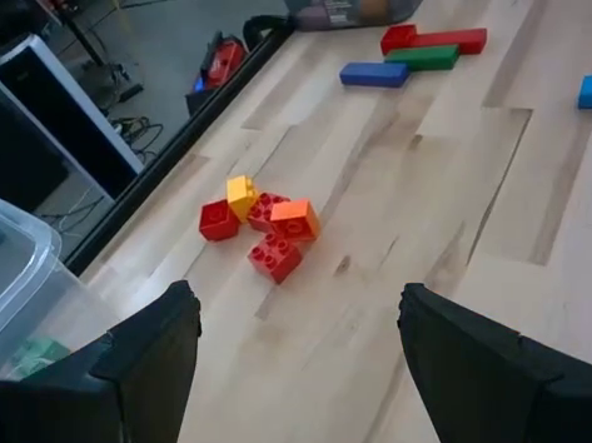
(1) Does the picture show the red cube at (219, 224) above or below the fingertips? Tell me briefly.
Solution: The red cube at (219, 224) appears above the fingertips in the picture.
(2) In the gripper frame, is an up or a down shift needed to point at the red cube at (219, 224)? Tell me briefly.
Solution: Shift down.
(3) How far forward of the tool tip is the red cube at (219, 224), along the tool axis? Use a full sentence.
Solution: Ignoring sideways offset, the red cube at (219, 224) is ahead of the fingertips along the approach axis by 261 mm.
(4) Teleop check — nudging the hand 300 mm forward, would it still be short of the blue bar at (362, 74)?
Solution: yes
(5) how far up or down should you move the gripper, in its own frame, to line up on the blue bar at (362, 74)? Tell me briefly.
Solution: It's 64 mm up.
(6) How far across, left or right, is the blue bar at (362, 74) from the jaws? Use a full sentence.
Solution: Compared with the fingertips, the blue bar at (362, 74) sits off to the side by 99 mm right.
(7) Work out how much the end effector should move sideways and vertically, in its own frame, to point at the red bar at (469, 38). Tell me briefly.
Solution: Go 203 mm right and 100 mm up.
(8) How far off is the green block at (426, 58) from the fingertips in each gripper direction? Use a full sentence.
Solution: Reaching the green block at (426, 58) means the fingers travel 160 mm right, 80 mm up and 367 mm forward.
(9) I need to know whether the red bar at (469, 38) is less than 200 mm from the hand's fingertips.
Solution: no
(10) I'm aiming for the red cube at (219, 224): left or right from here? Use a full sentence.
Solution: In the photo, the red cube at (219, 224) is found to the left of the gripper.
